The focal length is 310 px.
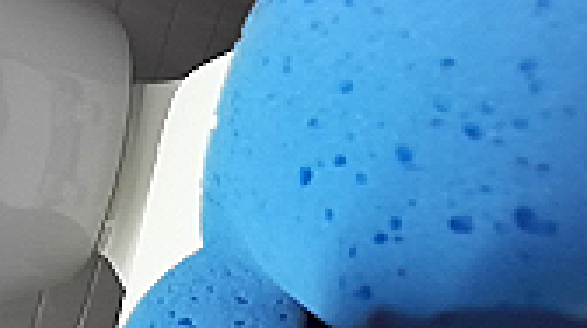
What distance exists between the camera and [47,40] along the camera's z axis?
285 mm

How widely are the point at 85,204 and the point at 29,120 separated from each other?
0.327 feet

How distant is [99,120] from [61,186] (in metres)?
0.079

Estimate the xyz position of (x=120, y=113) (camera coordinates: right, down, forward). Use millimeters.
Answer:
(-175, -57, 323)

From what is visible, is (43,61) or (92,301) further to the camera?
(92,301)

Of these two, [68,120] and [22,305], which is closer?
[68,120]

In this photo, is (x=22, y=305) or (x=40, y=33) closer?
(x=40, y=33)

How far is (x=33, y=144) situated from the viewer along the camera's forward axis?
0.288 meters

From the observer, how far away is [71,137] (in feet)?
1.000

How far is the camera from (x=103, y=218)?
1.133 feet

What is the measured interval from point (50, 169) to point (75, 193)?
0.035 m

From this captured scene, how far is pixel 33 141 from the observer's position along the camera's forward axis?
287mm

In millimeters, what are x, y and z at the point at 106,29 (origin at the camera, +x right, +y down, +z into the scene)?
(-187, -144, 318)

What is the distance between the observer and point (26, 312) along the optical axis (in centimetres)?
54.6

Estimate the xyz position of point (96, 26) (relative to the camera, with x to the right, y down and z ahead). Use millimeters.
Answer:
(-195, -146, 313)

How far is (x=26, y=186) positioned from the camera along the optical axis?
11.63 inches

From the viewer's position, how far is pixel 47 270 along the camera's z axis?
347 mm

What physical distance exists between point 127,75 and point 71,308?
545 millimetres

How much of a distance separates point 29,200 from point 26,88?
0.110 metres

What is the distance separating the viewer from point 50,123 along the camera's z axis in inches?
11.46

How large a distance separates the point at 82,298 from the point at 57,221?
0.397 m
